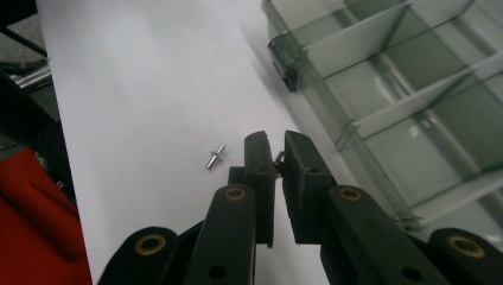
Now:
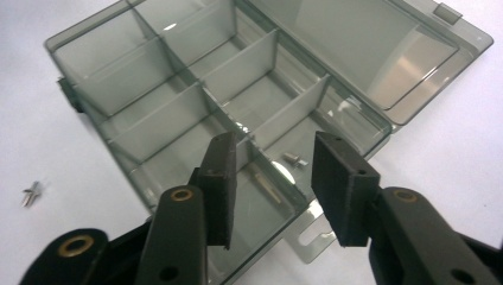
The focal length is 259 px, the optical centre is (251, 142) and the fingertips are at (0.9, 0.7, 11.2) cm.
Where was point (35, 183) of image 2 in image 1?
[222, 146]
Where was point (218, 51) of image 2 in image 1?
[437, 33]
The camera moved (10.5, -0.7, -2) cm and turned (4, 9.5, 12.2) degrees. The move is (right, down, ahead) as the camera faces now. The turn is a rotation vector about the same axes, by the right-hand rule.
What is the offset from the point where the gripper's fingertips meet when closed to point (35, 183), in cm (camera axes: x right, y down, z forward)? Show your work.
Match in image 1: (222, 146)
Lens distortion: small
Without the rotation = (222, 146) rotated by (-4, -9.5, -12.2) degrees = (181, 175)
Parallax in x = 181 - 35 = 146 px
Pixels from centre = 181 - 251 = -70 px
Depth = (focal length * move right - pixels from centre * move ahead) / parallax = (259 * 10.5 - (-70) * (-2)) / 146 = (2719.5 - 140) / 146 = 2579.5 / 146 = 17.7 cm
Right of the camera = (x - centre x) * depth / focal length = (35 - 251) * 17.7 / 259 = -14.8 cm
Down from the camera = (y - centre y) * depth / focal length = (183 - 142) * 17.7 / 259 = 2.8 cm
From the fingertips = (right, down, depth) - fingertips = (-14.8, 2.8, 17.7) - (0.9, 0.7, 11.2) = (-15.7, 2.1, 6.5) cm
Is that point where the fingertips would close? no
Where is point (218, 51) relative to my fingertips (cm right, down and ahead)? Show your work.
Match in image 1: (437, 33)
Lens distortion: small
Without the rotation = (437, 33) rotated by (-4, -9.5, -12.2) degrees = (353, 34)
Parallax in x = 353 - 218 = 135 px
Pixels from centre = 353 - 251 = 102 px
Depth = (focal length * move right - pixels from centre * move ahead) / parallax = (259 * 10.5 - 102 * (-2)) / 135 = (2719.5 - (-204)) / 135 = 2923.5 / 135 = 21.7 cm
Right of the camera = (x - centre x) * depth / focal length = (218 - 251) * 21.7 / 259 = -2.8 cm
Down from the camera = (y - centre y) * depth / focal length = (51 - 142) * 21.7 / 259 = -7.6 cm
From the fingertips = (right, down, depth) - fingertips = (-2.8, -7.6, 21.7) - (0.9, 0.7, 11.2) = (-3.7, -8.3, 10.5) cm
Is that point where the fingertips would close? no
